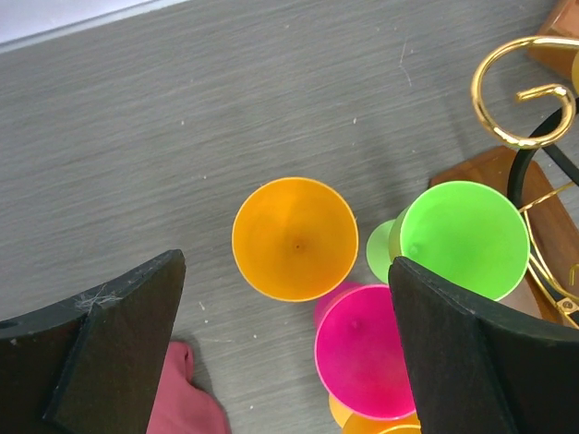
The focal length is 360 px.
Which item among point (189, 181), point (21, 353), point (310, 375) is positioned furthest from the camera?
point (189, 181)

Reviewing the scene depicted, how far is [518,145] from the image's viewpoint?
0.157 m

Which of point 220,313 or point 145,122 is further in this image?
point 145,122

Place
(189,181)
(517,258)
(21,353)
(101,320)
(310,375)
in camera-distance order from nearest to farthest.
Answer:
1. (21,353)
2. (101,320)
3. (517,258)
4. (310,375)
5. (189,181)

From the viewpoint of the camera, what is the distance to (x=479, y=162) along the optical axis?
1.296ft

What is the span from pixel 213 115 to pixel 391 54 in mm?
224

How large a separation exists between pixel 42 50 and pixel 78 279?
290mm

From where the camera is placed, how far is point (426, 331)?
0.108 metres

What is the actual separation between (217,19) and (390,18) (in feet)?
0.694

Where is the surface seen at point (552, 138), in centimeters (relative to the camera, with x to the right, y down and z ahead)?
(11.3, -3.3, 15.2)

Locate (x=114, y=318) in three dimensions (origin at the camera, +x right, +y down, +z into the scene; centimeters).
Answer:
(-4.4, 2.5, 9.0)

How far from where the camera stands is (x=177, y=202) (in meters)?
0.414

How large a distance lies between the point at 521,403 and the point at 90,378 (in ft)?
0.289

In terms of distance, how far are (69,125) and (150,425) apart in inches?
13.80

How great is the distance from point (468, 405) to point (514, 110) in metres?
0.431

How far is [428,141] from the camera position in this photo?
41.3cm

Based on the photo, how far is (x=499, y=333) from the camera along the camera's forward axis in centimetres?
7.1

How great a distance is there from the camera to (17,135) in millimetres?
434

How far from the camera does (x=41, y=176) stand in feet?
1.395

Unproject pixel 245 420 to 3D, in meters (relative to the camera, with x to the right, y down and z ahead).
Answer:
(-0.047, 0.216, 0.380)

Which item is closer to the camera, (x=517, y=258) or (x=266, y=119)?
(x=517, y=258)

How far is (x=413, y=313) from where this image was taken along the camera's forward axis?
0.392 feet

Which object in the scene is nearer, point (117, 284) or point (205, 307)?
point (117, 284)
